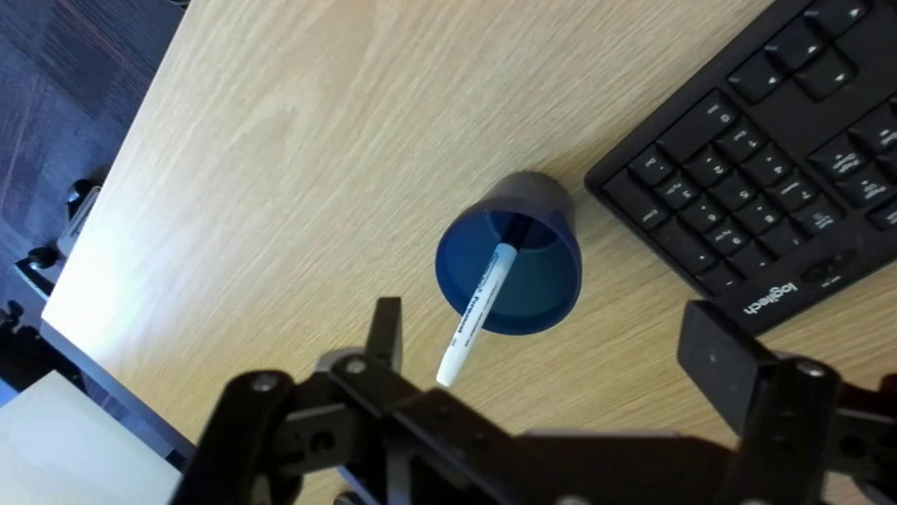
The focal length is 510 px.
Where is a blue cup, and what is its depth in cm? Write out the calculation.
Location: (540, 290)
Opposite edges: (435, 267), (578, 244)
Apparent size = √((578 − 435)² + (267 − 244)²) = 145 px
Physical size ≈ 7.7 cm
Depth = focal length × physical size / apparent size = 510 × 7.7 / 145 = 27.1 cm
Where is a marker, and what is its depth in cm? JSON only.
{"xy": [500, 265], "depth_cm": 27.9}
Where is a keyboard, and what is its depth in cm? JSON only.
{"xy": [745, 181], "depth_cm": 26.5}
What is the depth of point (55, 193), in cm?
148.2
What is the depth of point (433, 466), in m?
0.087
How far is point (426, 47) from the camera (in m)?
0.294
